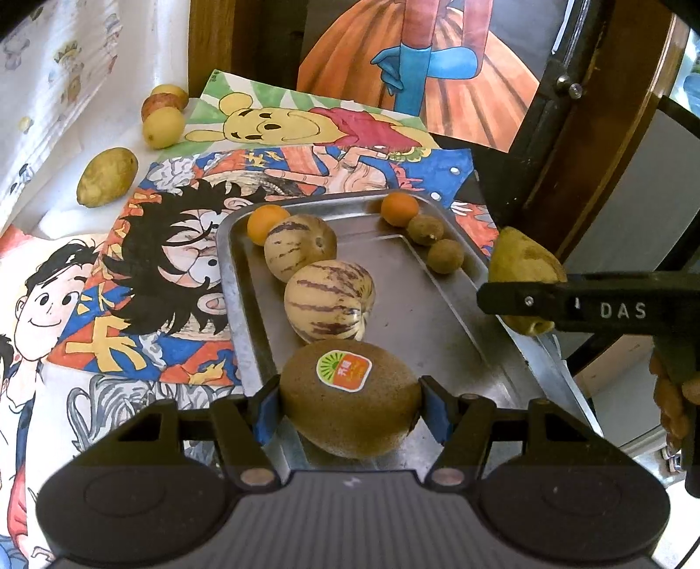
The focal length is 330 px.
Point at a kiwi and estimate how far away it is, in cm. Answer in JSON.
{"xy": [350, 396], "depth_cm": 11.4}
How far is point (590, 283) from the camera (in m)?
0.102
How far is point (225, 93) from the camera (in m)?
0.405
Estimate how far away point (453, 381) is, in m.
0.193
